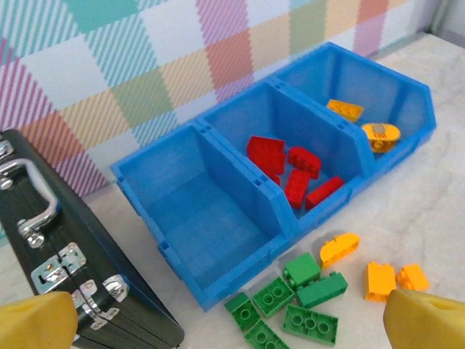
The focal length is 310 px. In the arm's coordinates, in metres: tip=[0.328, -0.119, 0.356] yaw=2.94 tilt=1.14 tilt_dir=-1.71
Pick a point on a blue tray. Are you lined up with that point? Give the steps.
Blue tray: pixel (207, 225)
Where the gripper would land if lowered straight down: below the image
Error right in the image ≈ -0.079 m
Error up in the image ≈ 0.245 m
Image right, in the arm's axes = (cos(yaw), sin(yaw)) = (cos(2.94), sin(2.94)) = (-0.980, 0.200)
Image up, in the arm's axes = (-sin(yaw), cos(yaw)) = (-0.200, -0.980)
Move = error right × image right + error up × image up = -0.079 × (-0.980, 0.200) + 0.245 × (-0.200, -0.980) = (0.028, -0.256) m
New position = tip + move = (0.328, -0.119) + (0.028, -0.256) = (0.356, -0.375) m
Distance to move = √(0.028² + (-0.256)²) = 0.258 m
Lined up (within 0.02 m)? 0.258 ≥ 0.02, so no
